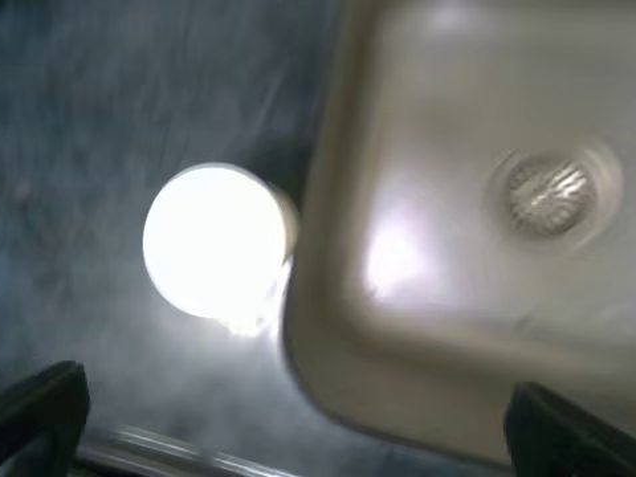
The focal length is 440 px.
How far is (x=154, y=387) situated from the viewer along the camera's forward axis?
1.102 feet

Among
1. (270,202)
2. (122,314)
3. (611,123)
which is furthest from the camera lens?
(122,314)

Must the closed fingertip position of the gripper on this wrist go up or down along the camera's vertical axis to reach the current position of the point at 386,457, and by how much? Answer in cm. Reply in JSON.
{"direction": "down", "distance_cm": 13.0}

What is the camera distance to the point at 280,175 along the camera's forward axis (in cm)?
29.4

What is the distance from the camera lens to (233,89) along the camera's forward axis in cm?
28.6

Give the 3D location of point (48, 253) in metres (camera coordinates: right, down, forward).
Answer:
(-0.212, 0.012, 0.329)

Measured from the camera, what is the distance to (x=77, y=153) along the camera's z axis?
31.1cm

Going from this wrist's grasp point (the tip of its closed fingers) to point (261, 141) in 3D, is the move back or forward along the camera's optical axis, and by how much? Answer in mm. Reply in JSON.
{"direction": "forward", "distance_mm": 192}

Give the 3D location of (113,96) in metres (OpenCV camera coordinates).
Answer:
(-0.145, -0.101, 0.300)

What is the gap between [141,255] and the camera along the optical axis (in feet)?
1.047

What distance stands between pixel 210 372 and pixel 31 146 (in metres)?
0.219

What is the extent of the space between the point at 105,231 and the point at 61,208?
0.039 meters

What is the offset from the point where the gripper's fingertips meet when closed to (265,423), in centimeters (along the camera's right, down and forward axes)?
(-3.5, 11.0, 22.9)

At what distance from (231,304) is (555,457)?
14.5 cm

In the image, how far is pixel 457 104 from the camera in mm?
277

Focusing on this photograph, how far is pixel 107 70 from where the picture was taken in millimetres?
297

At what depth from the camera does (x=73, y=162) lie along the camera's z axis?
1.027ft

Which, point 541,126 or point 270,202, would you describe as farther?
point 541,126

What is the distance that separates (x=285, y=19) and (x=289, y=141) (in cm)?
7.6

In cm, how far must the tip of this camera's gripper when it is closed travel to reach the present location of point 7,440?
5.6

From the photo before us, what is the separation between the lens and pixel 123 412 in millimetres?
343

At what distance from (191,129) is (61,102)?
10.2 centimetres

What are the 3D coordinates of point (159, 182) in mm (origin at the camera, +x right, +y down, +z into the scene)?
(-115, -41, 310)

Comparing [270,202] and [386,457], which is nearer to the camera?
[270,202]

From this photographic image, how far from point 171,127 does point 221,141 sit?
3.8cm

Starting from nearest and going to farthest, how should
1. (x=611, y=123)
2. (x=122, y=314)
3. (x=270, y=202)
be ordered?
1. (x=270, y=202)
2. (x=611, y=123)
3. (x=122, y=314)
